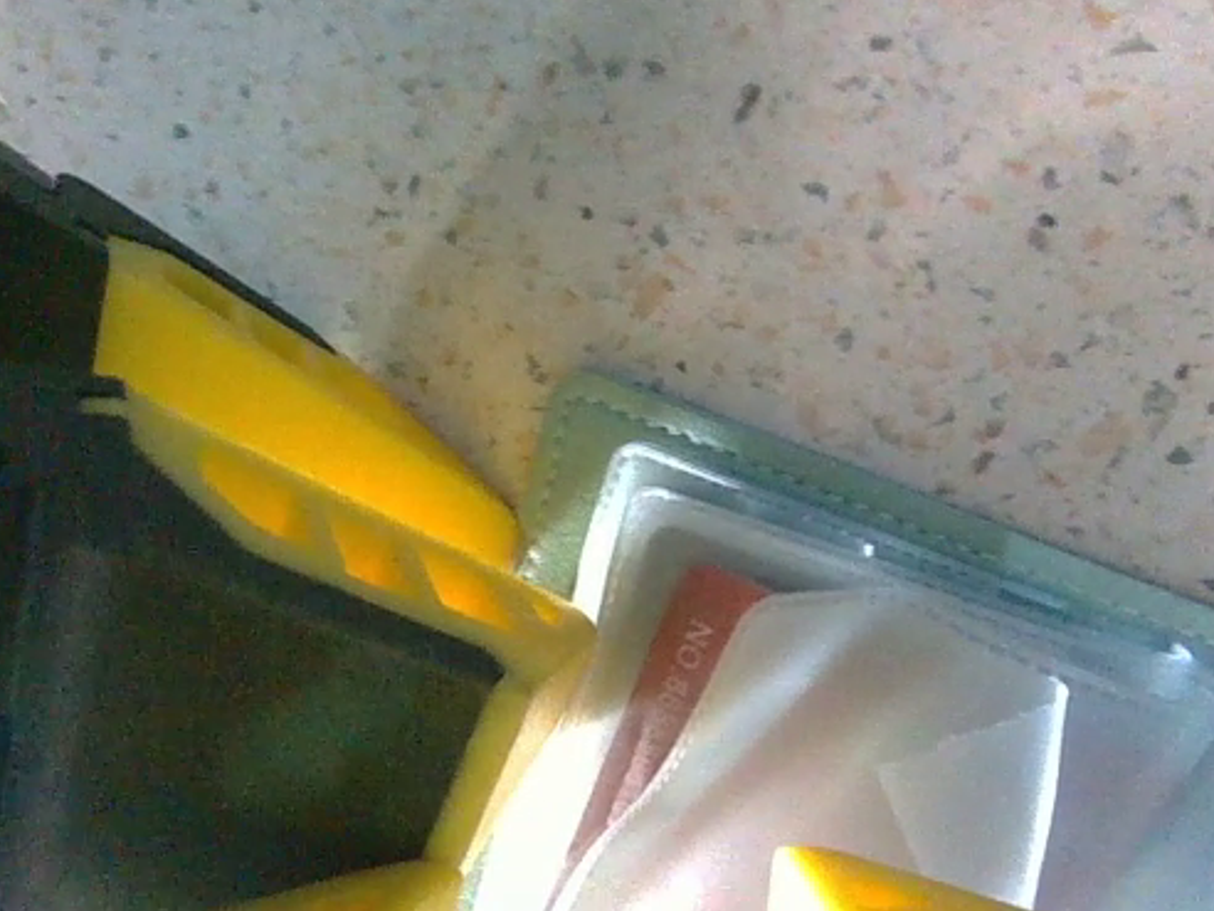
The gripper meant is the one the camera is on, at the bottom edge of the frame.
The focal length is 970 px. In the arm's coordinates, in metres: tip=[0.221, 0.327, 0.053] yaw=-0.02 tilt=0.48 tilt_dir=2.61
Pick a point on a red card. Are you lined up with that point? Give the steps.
Red card: pixel (657, 687)
Spot straight below the gripper: (721, 733)
Offset right in the image ≈ -0.009 m
Offset up in the image ≈ 0.005 m
Image right, in the arm's axes = (cos(yaw), sin(yaw)) = (cos(-0.02), sin(-0.02)) = (1.000, -0.020)
Image up, in the arm's axes = (-sin(yaw), cos(yaw)) = (0.020, 1.000)
Move = offset right × image right + offset up × image up = -0.009 × (1.000, -0.020) + 0.005 × (0.020, 1.000) = (-0.009, 0.005) m
Target = tip + move = (0.221, 0.327) + (-0.009, 0.005) = (0.212, 0.332) m
Length of the move = √((-0.009)² + 0.005²) = 0.010 m
Lined up (within 0.02 m)? 0.010 < 0.02, so yes
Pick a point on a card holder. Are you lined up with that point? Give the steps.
Card holder: pixel (780, 465)
Spot straight below the gripper: (721, 733)
Offset right in the image ≈ 0.006 m
Offset up in the image ≈ 0.035 m
Image right, in the arm's axes = (cos(yaw), sin(yaw)) = (cos(-0.02), sin(-0.02)) = (1.000, -0.020)
Image up, in the arm's axes = (-sin(yaw), cos(yaw)) = (0.020, 1.000)
Move = offset right × image right + offset up × image up = 0.006 × (1.000, -0.020) + 0.035 × (0.020, 1.000) = (0.007, 0.035) m
Target = tip + move = (0.221, 0.327) + (0.007, 0.035) = (0.228, 0.362) m
Length of the move = √(0.007² + 0.035²) = 0.036 m
Lined up (within 0.02 m)? 0.036 ≥ 0.02, so no
